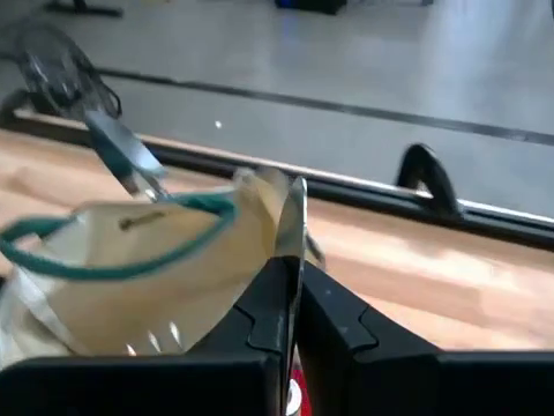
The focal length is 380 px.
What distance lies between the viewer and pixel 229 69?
7.294 feet

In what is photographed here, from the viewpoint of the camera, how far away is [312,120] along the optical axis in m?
1.890

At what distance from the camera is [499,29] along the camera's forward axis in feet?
7.632

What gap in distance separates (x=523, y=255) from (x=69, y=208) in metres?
0.483

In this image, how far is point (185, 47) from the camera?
242.1 cm

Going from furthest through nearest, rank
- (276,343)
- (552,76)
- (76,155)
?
(552,76), (76,155), (276,343)

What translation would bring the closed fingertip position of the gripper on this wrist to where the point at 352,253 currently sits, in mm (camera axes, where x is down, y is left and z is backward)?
(26, -69, -264)

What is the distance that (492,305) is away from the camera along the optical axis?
0.331 m

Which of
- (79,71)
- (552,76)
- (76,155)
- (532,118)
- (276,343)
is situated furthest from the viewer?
(552,76)

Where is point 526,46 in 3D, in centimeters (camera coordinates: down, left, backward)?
(-91.4, -141.4, -217.4)

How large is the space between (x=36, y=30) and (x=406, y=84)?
1766mm

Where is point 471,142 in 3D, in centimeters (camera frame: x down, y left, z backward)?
(-29.2, -86.9, -171.2)

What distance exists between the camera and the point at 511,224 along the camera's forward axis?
0.362m

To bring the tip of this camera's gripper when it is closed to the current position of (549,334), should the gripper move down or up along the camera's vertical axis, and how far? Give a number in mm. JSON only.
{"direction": "down", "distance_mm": 85}

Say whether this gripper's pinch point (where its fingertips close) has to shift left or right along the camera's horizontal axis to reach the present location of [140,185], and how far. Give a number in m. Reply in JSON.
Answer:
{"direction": "left", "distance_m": 0.103}

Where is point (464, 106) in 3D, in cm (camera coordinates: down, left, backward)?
(-49.8, -92.3, -188.2)

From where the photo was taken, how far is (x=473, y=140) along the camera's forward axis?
5.647 ft

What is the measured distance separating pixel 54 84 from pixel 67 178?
3.995 ft

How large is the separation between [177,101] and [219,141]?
45.3 centimetres

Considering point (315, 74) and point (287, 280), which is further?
point (315, 74)

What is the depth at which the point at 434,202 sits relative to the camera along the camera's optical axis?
37.6cm

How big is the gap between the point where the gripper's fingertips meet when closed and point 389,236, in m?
0.294

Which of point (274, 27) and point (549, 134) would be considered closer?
point (549, 134)

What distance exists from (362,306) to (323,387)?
1.7 centimetres

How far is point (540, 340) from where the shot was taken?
311 millimetres

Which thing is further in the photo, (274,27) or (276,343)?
(274,27)

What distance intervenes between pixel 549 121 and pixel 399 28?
3.596 ft
